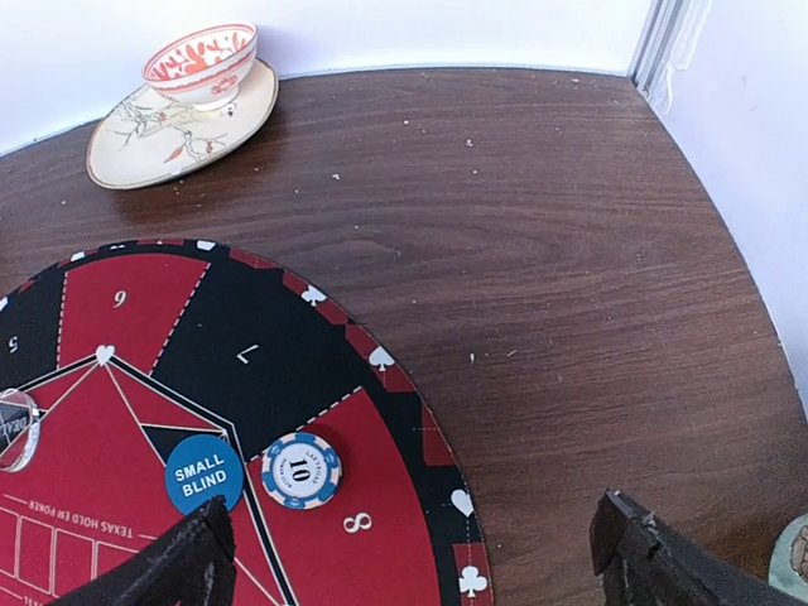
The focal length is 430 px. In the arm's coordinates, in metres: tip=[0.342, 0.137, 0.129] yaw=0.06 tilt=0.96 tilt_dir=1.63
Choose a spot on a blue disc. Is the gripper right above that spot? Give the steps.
Blue disc: pixel (202, 474)
Going straight down, the gripper lands at: (419, 531)
Gap right in the image: about -0.117 m
Gap up in the image: about 0.024 m
Image right, in the arm's axes = (cos(yaw), sin(yaw)) = (cos(0.06), sin(0.06)) = (0.998, 0.060)
Image up, in the arm's axes = (-sin(yaw), cos(yaw)) = (-0.060, 0.998)
Move = gap right * image right + gap up * image up = -0.117 * (0.998, 0.060) + 0.024 * (-0.060, 0.998) = (-0.118, 0.017) m
Goal = tip + move = (0.342, 0.137) + (-0.118, 0.017) = (0.224, 0.154) m
Distance to move = sqrt((-0.118)^2 + 0.017^2) = 0.119 m
Lined up (within 0.02 m)? 0.119 >= 0.02, so no
